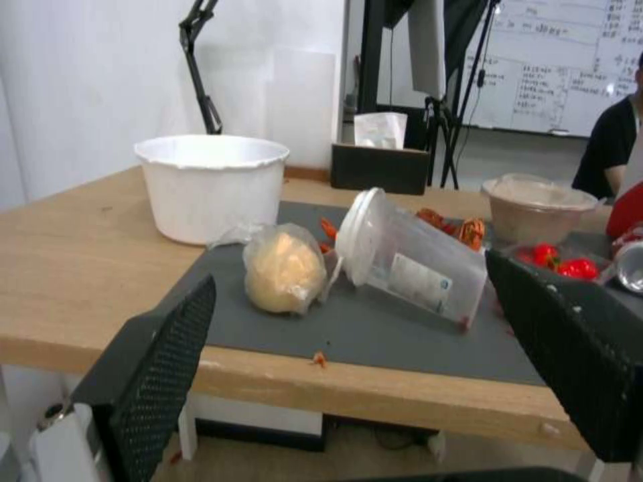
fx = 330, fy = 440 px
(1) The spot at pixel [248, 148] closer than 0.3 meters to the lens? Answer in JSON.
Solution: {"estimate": false}
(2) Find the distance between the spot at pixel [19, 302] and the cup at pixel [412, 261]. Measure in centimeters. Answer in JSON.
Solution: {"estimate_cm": 40.1}
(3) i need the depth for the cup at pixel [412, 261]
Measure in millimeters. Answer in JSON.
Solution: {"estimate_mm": 333}
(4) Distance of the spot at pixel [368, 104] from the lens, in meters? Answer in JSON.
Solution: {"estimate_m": 0.966}
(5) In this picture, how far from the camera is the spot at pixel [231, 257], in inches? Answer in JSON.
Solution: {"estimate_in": 17.3}
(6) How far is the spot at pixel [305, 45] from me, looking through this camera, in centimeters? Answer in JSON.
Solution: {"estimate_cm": 80.8}
